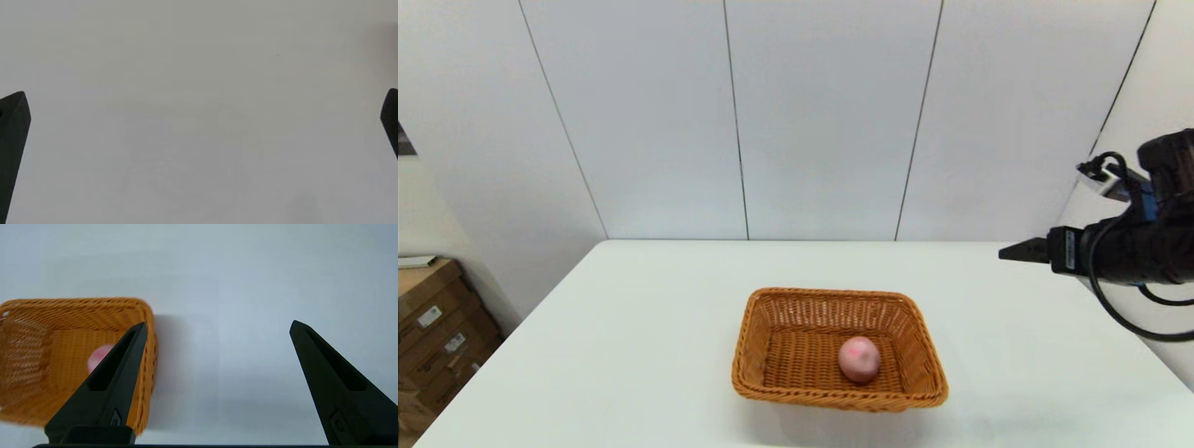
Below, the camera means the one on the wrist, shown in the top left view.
> Would the spot at (340, 38) be farther from the viewpoint than the spot at (18, 217)? Write 1 for yes and 0 for no.
1
> depth of the spot at (159, 72)
I need it in meters.
0.418
> If you measured from the camera, would the spot at (350, 19) or the spot at (31, 79) be closer?
spot at (31, 79)
> Less than 0.2 meters between the lens and the spot at (342, 219)? Write 1 for yes and 0 for no.
0
